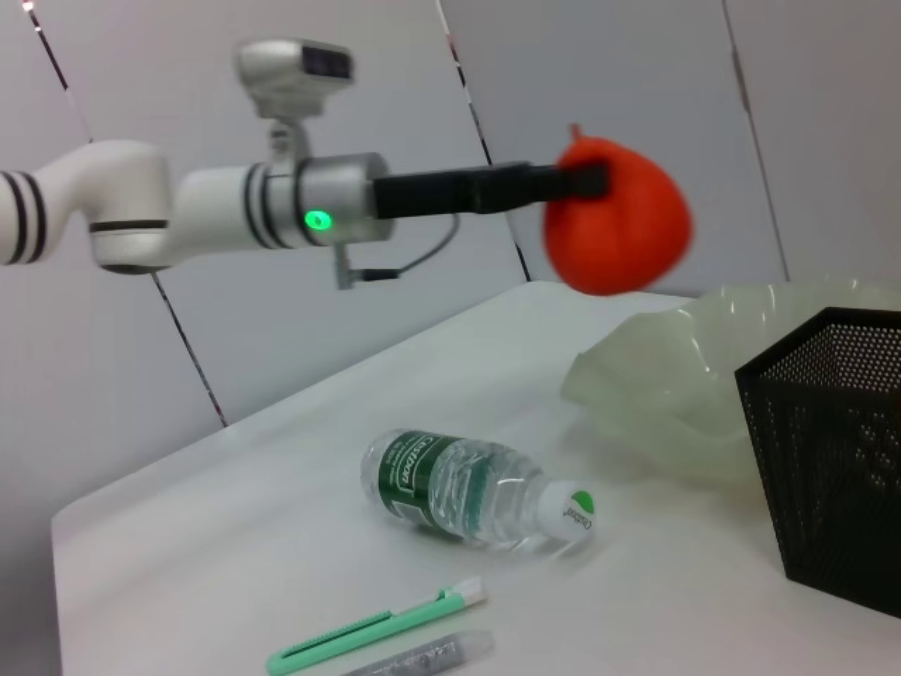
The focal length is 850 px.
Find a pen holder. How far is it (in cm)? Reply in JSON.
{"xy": [821, 395], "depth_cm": 33.7}
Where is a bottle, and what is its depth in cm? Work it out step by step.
Location: (470, 489)
Edges: (470, 540), (485, 442)
Span in pixels = √((485 − 470)² + (540 − 442)²) = 99 px
Actual span ≈ 5.9 cm
Distance = focal length × actual span ÷ span in pixels = 850 × 5.9 ÷ 99 = 50.7 cm
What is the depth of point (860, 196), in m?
0.613
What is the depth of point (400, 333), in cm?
102.1
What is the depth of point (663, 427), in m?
0.472
